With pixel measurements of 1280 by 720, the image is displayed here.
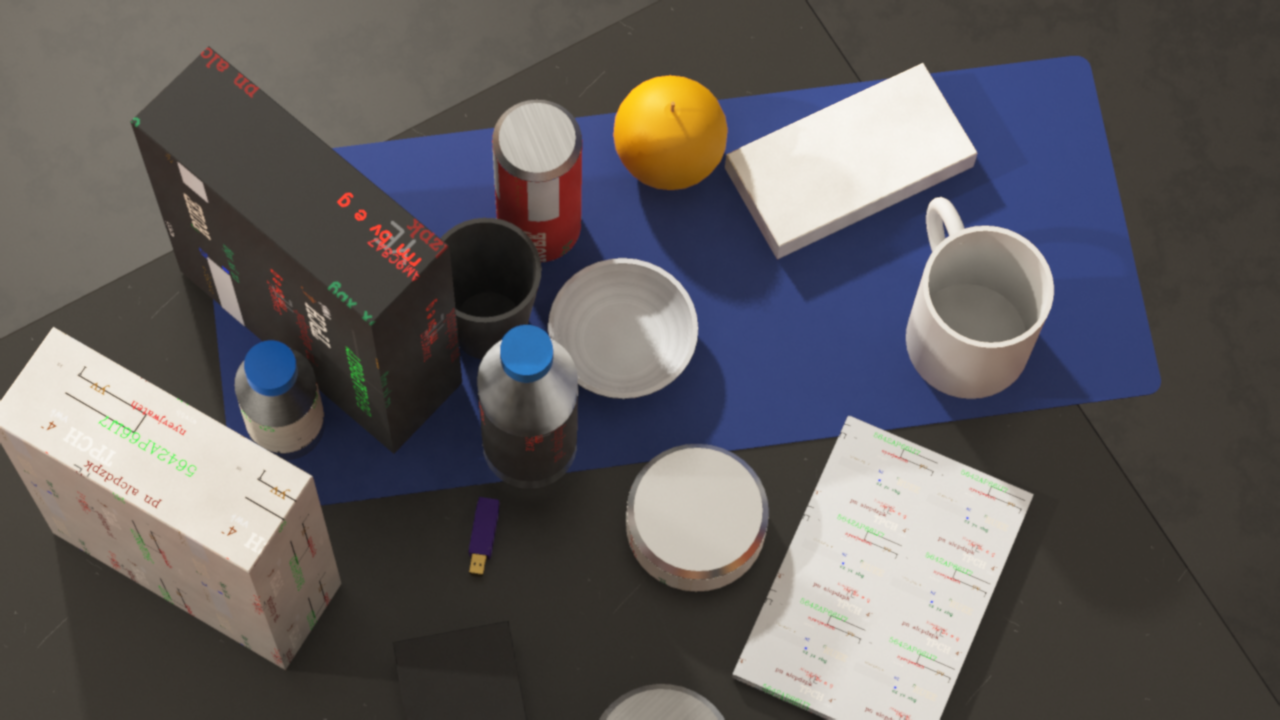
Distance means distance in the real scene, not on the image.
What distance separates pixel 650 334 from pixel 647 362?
0.019 meters

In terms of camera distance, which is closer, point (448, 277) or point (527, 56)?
point (448, 277)

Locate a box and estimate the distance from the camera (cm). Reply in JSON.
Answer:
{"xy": [850, 160], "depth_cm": 180.0}

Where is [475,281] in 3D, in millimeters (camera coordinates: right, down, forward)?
(-102, -49, 1767)

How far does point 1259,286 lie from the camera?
2670mm

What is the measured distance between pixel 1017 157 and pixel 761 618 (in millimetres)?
352

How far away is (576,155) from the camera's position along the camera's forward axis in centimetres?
167.7

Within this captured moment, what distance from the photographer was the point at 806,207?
70.39 inches

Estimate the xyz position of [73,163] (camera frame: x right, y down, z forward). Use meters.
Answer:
(-0.533, -0.185, 2.683)

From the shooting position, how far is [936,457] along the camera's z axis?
1746 mm

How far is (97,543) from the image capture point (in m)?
1.674

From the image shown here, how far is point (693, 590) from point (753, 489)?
71 millimetres

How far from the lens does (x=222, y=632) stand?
1706 millimetres

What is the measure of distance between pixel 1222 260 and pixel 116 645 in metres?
1.326

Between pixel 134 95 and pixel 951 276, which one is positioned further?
pixel 134 95

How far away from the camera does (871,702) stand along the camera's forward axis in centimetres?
169.2

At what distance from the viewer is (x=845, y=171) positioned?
179.7 centimetres

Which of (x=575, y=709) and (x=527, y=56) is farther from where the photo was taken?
(x=527, y=56)
